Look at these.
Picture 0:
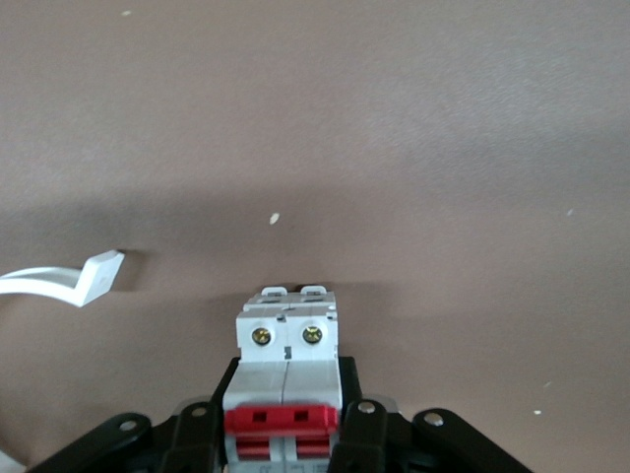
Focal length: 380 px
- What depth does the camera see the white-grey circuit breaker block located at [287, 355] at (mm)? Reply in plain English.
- The camera's distance to the white-grey circuit breaker block located at [287, 355] comes out to 136 mm.
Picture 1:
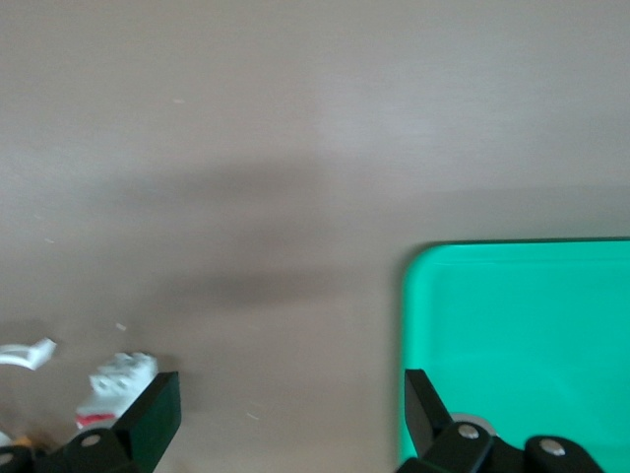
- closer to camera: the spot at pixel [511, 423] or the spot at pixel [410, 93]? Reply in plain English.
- Checking the spot at pixel [511, 423] against the spot at pixel [410, 93], the one with less depth is the spot at pixel [410, 93].
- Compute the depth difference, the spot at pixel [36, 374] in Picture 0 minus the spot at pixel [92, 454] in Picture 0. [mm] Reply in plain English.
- Behind the spot at pixel [92, 454] in Picture 0, at a greater camera distance, sits the spot at pixel [36, 374] in Picture 0, by 92 mm.
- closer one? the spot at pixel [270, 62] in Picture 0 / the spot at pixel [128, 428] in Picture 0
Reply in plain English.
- Of the spot at pixel [270, 62] in Picture 0 and the spot at pixel [128, 428] in Picture 0, the camera is closer to the spot at pixel [128, 428] in Picture 0.
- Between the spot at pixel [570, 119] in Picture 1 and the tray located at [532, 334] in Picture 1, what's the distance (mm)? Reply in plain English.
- The actual distance between the spot at pixel [570, 119] in Picture 1 and the tray located at [532, 334] in Picture 1 is close to 194 mm.
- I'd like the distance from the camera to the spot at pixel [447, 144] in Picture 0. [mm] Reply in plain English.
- Looking through the camera, the spot at pixel [447, 144] in Picture 0 is about 162 mm away.
